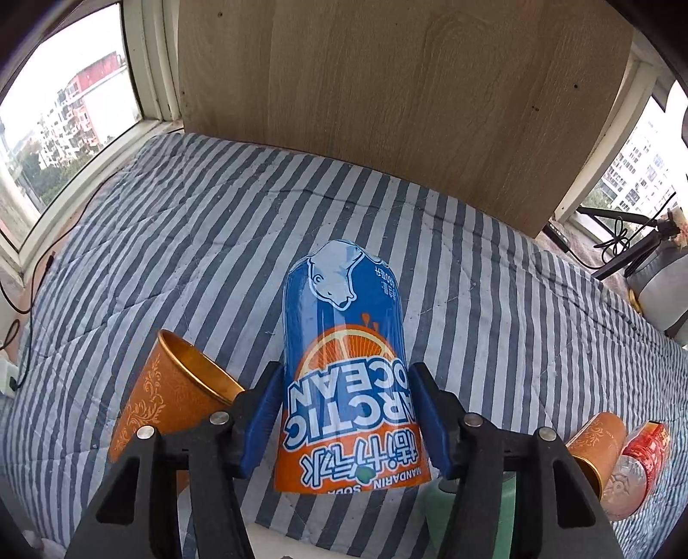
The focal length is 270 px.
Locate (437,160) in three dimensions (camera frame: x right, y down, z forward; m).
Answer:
(0.103, -0.154, 0.255)

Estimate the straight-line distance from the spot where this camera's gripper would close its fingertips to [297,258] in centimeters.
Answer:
11.3

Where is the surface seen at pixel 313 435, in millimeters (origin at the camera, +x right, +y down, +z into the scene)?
(-11, 48, 83)

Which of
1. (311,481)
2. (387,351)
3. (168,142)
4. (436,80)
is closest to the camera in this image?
(311,481)

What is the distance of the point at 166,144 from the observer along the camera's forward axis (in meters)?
0.27

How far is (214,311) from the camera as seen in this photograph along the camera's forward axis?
183mm

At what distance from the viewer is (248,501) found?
0.12 meters

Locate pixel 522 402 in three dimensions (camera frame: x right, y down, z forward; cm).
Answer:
(14.5, 8.5, 17.0)

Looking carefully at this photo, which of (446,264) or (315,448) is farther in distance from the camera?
(446,264)

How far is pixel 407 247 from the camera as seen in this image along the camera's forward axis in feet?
0.73

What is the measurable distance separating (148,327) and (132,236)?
11.6 cm

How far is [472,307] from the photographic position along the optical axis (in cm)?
20.4

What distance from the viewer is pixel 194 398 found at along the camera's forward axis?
0.315 feet

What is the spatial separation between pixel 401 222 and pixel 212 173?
21.4 cm

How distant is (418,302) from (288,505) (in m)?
0.17

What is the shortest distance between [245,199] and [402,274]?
6.48 inches

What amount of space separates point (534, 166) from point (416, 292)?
8.14 inches

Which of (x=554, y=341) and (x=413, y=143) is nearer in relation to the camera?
(x=554, y=341)

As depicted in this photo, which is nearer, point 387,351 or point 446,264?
point 387,351

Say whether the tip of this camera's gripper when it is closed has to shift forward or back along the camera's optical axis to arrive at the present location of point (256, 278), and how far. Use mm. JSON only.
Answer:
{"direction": "forward", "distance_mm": 70}

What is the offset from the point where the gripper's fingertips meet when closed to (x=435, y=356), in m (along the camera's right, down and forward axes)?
(0.064, 0.006, 0.053)

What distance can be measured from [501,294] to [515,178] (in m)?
0.14

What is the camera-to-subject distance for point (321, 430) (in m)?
0.08

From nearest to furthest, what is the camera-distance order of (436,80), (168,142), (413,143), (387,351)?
1. (387,351)
2. (436,80)
3. (413,143)
4. (168,142)

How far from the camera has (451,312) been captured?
0.656ft

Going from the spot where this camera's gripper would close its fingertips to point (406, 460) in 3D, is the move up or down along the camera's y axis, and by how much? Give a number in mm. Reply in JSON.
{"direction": "down", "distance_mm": 21}

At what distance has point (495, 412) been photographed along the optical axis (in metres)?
0.17
